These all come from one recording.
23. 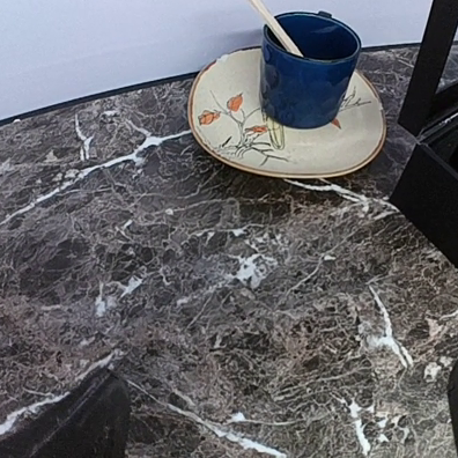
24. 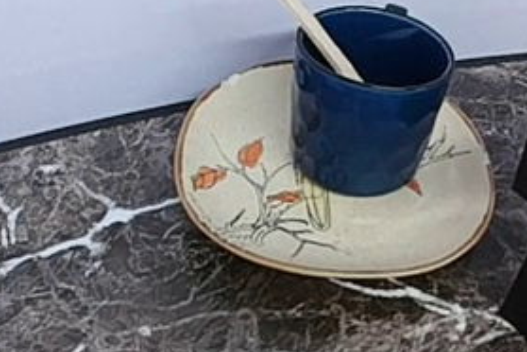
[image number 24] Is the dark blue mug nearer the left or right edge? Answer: right
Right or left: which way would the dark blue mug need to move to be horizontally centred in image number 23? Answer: left
